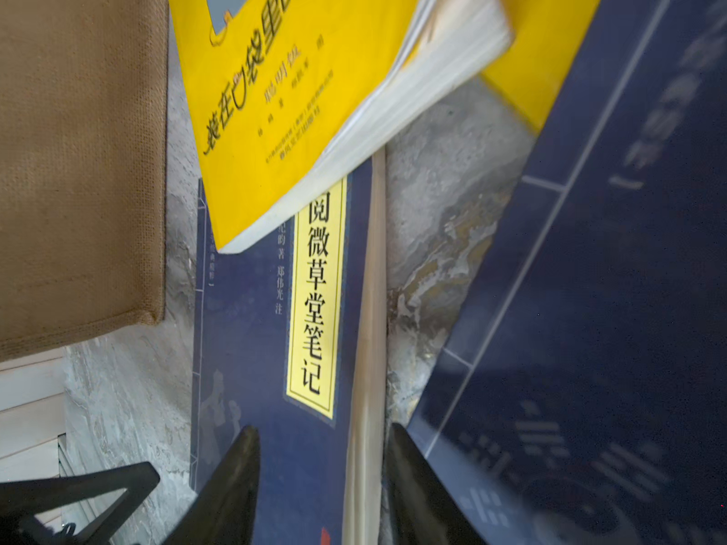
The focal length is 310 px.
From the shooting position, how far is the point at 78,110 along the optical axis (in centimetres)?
18.8

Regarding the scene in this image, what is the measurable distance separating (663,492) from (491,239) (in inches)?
2.69

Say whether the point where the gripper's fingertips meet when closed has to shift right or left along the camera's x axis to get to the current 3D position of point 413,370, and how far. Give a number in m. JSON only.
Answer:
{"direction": "right", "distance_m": 0.031}

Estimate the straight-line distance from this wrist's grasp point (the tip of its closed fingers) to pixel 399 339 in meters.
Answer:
0.047

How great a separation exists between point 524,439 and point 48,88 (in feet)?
1.002

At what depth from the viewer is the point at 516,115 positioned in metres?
0.098

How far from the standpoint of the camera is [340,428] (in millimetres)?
139

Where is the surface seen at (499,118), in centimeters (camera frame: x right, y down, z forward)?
(4.2, -4.5, 10.1)

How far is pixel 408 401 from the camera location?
0.413ft

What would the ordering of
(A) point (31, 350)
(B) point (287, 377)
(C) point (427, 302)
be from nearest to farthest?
1. (C) point (427, 302)
2. (B) point (287, 377)
3. (A) point (31, 350)

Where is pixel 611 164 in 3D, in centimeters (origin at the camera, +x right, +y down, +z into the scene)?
(5.4, -2.2, 7.4)

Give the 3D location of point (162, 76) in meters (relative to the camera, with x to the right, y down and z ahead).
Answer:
(-0.153, -0.140, 0.214)

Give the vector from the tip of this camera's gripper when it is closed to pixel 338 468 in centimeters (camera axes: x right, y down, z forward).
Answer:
(-0.1, 3.5, 4.6)

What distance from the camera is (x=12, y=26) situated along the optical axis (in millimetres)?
156

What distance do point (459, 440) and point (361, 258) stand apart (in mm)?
69

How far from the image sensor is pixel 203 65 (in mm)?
155

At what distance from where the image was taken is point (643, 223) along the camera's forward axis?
73 millimetres

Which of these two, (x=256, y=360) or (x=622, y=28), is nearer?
(x=622, y=28)

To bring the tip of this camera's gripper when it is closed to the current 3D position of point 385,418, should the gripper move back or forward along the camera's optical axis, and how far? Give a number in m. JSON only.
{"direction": "forward", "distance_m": 0.034}

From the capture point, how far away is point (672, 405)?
3.02 inches

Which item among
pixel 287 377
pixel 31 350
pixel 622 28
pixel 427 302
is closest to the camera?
pixel 622 28

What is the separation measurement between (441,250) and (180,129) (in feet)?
0.682

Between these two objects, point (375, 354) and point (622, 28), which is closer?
point (622, 28)

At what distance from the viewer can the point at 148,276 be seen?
24.4 centimetres

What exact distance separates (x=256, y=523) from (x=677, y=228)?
22.3 centimetres

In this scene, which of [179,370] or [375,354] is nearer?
[375,354]

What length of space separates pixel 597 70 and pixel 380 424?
4.73 inches
